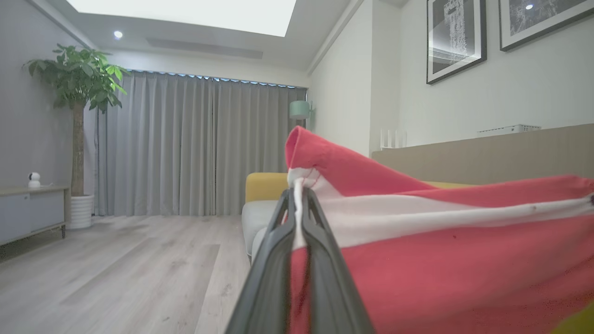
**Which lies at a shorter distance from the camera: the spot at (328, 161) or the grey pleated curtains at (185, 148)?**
The nearer one is the spot at (328, 161).

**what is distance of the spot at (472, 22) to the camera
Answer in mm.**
Roughly 1248 millimetres.

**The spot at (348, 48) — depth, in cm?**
About 221.1 centimetres.

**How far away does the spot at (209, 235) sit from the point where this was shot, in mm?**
It's about 2340 millimetres away.

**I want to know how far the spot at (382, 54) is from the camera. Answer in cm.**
I'd say 183.3 centimetres.

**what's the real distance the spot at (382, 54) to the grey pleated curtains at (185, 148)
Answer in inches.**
roughly 108.2 inches

